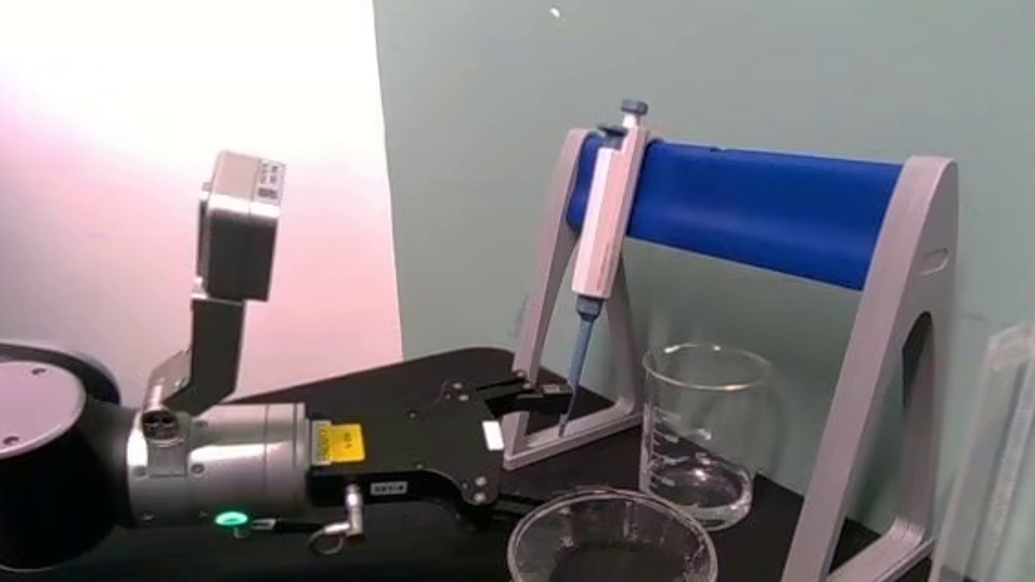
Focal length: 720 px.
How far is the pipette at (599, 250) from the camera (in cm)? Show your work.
Real span ≈ 3.1 cm
Endpoints: (577, 245), (620, 255)
Span in the image = √((620 − 577)² + (255 − 245)²) = 44 px
Depth = focal length × real span / span in the image = 720 × 3.1 / 44 = 50.7 cm
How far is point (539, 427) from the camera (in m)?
0.660
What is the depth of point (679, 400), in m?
0.489
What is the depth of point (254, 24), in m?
0.881
